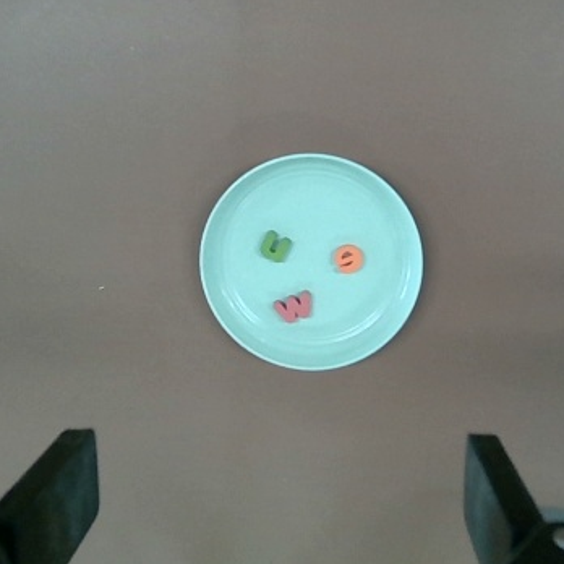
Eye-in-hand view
Q: Does the TCP fall short of the pale mint-green round plate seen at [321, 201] after 10 inches along its heading?
A) Yes
B) No
A: A
Q: what sideways move puts the gripper in line with the pale mint-green round plate?
A: 0.4 inches right
Q: In the wrist-mounted camera's picture, how far above or below the tool's aim does the pale mint-green round plate appear?
A) 1.1 inches up
B) 1.1 inches down
A: A
